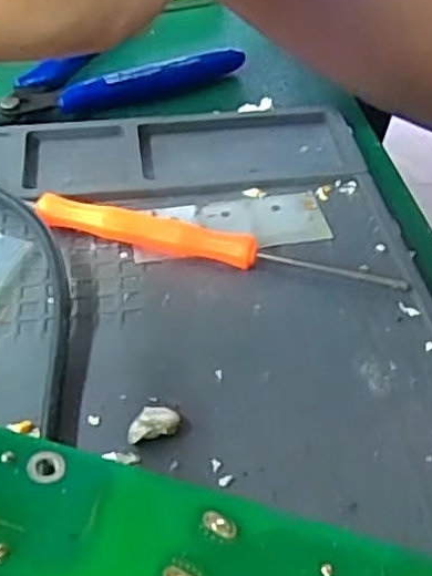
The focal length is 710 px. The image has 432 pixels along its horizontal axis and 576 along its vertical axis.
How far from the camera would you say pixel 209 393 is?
19.9cm

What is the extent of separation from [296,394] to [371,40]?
14.0 cm

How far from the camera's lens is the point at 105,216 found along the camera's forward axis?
0.796ft

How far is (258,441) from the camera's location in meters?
0.187

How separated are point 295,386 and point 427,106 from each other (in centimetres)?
16.6

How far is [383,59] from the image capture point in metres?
0.270

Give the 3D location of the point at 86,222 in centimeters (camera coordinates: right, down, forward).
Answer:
(-4.3, -2.2, 24.3)

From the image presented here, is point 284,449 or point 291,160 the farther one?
point 291,160

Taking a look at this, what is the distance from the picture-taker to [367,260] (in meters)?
0.239

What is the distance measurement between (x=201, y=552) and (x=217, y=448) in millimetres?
72

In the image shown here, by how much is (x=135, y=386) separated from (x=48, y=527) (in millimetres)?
89

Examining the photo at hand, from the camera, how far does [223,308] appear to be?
0.732 ft

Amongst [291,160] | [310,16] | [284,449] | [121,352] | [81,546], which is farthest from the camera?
[291,160]

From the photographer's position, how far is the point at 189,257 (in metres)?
0.238

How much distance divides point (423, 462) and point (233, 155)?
151 millimetres

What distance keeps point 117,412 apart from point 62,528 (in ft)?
0.270

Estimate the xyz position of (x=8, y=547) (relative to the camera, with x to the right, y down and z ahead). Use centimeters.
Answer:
(-3.2, 4.0, 10.8)

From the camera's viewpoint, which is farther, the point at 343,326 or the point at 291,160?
the point at 291,160

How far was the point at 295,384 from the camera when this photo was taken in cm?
20.2

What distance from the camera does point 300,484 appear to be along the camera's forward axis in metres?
0.176

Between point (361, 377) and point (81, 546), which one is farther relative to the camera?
point (361, 377)

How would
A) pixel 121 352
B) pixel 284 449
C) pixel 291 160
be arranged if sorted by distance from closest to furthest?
pixel 284 449, pixel 121 352, pixel 291 160

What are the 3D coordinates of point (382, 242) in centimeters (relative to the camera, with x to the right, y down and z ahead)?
(5.9, -1.6, 24.6)
